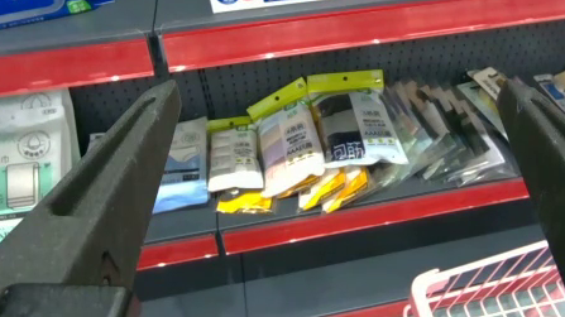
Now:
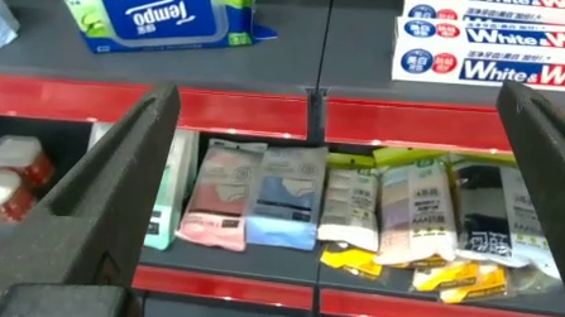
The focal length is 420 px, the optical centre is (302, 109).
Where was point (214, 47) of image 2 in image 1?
[56, 17]
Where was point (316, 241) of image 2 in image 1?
[209, 194]
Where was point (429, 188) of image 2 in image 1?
[296, 124]
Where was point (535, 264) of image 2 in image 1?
[386, 159]
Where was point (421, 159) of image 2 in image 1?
[287, 105]
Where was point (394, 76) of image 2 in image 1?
[215, 10]
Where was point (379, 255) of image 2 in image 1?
[266, 190]
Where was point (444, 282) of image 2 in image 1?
[322, 195]
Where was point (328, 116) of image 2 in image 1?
[166, 51]
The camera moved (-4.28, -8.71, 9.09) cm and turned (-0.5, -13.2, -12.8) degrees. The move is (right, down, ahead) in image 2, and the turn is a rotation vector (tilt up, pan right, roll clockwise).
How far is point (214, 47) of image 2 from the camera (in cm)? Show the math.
Match in image 1: (56, 17)
Lens distortion: small
With the camera's turn undone = (56, 17) rotated by (0.5, 13.2, 12.8) degrees = (195, -16)
Shift in y = -16 - 47 = -63 px
Pixels from centre = -16 - 109 = -125 px
Depth = (focal length · move down - pixels from centre · move ahead) / shift = (420 · (-8.71) - (-125) · 9.09) / (-63) = (-3658.2 - (-1136.25)) / (-63) = -2521.95 / (-63) = 40.0 cm
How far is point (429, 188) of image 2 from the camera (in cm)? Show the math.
Match in image 1: (296, 124)
Lens distortion: small
With the camera's turn undone = (296, 124) rotated by (0.5, 13.2, 12.8) degrees = (390, 130)
Shift in y = 130 - 188 = -58 px
Pixels from centre = 130 - 109 = 21 px
Depth = (focal length · move down - pixels from centre · move ahead) / shift = (420 · (-8.71) - 21 · 9.09) / (-58) = (-3658.2 - 190.89) / (-58) = -3849.09 / (-58) = 66.4 cm
